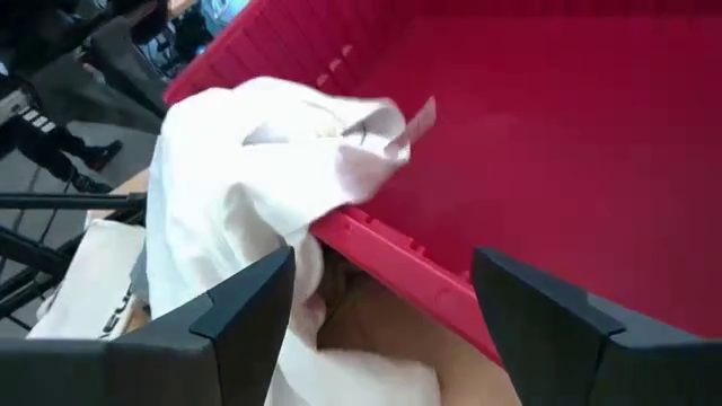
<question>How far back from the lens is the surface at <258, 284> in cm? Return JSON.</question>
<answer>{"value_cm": 7.8}</answer>
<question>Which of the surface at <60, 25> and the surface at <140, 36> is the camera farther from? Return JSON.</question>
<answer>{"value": "surface at <140, 36>"}</answer>
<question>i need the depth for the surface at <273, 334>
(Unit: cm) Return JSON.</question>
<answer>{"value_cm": 8.6}</answer>
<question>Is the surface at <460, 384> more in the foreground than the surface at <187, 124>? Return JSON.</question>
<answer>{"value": false}</answer>
